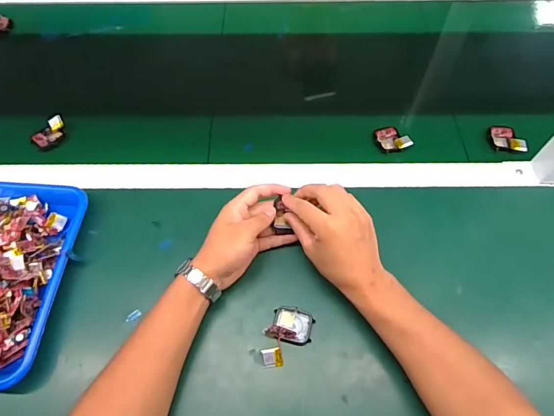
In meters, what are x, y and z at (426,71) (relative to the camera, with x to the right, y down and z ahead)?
(0.357, -0.326, 0.933)

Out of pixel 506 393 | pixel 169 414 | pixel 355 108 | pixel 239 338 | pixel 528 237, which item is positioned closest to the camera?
pixel 506 393

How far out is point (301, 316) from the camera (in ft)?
1.50

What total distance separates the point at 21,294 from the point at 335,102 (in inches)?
36.92

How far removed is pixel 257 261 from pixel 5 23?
2.137ft

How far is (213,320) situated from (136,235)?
0.512ft

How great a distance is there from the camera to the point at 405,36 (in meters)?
0.93

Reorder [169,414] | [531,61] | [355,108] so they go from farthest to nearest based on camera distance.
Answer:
[355,108]
[531,61]
[169,414]

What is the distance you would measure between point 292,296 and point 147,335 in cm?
16.9

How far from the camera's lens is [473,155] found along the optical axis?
1.901 feet

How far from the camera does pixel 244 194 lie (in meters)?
0.47

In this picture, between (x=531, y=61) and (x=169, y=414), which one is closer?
(x=169, y=414)

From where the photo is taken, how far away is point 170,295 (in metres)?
0.42

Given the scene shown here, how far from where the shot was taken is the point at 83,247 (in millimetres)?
500

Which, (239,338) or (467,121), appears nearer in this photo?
(239,338)

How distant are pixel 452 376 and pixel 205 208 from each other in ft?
1.14

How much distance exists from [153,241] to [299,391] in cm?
25.8

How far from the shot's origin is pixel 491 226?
52.8 cm

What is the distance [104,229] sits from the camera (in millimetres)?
513

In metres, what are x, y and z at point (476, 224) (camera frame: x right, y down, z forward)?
(0.272, 0.023, 0.533)

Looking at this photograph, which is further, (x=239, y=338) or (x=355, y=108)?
(x=355, y=108)

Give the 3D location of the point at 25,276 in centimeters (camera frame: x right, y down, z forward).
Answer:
(-29.5, 8.0, 45.9)

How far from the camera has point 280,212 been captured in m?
0.49
